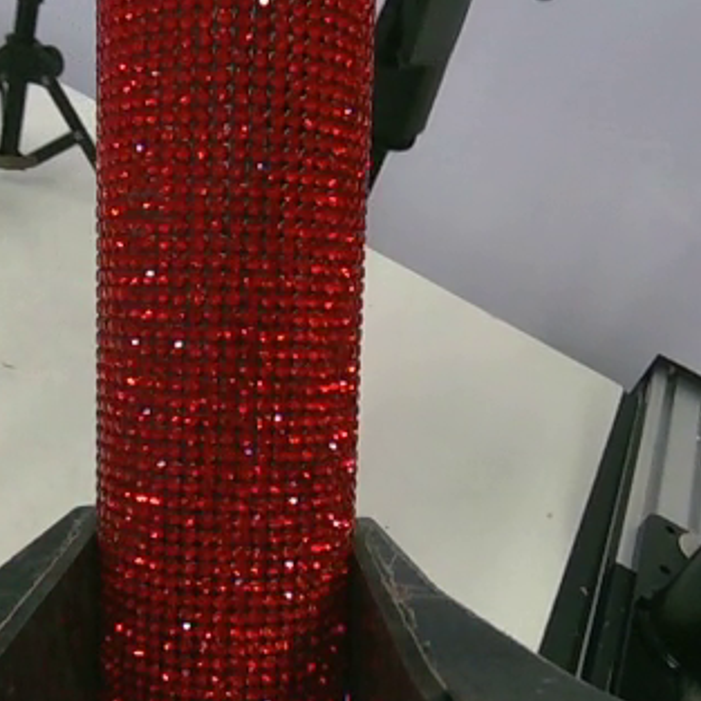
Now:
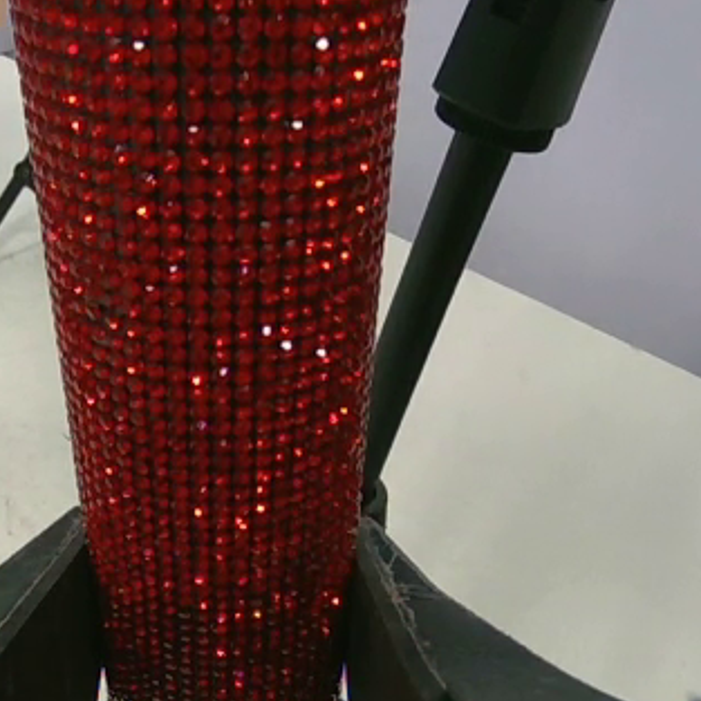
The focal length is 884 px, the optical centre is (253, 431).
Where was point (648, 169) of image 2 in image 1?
[510, 161]
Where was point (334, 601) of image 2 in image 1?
moved
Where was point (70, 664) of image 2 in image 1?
on the gripper
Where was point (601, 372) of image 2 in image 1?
[463, 334]
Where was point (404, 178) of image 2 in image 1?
hidden
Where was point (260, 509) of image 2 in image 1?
moved
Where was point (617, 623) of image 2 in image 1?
[466, 533]
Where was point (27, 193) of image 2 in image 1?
out of view
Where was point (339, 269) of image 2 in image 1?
moved
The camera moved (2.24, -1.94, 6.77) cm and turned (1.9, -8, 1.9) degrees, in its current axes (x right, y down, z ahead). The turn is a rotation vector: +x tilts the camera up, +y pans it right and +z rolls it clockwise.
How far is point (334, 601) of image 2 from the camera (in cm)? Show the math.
Match in image 1: it moved, so can't triangulate
Depth ≈ 11.9 cm
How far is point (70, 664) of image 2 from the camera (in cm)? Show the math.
Match in image 1: it moves with the camera, so can't triangulate
Depth ≈ 11.7 cm
